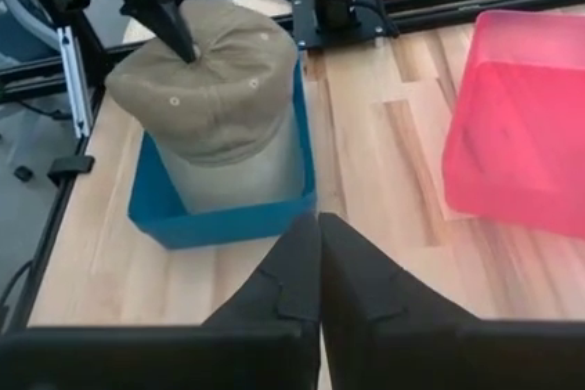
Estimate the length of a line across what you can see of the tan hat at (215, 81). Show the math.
Physical size ~ 15.9 cm
Edge pixels: (155, 140), (275, 24)
Apparent size = sqrt((275 - 155)**2 + (140 - 24)**2) = 167 px
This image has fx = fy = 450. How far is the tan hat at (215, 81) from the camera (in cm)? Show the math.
Distance from the camera = focal length * physical size / apparent size = 450 * 15.9 / 167 = 42.8 cm
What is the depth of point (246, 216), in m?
0.42
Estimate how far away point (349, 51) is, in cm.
63.4
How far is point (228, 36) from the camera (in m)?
0.41
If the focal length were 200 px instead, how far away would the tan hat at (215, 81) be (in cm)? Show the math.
Distance from the camera = focal length * physical size / apparent size = 200 * 15.9 / 167 = 19.0 cm
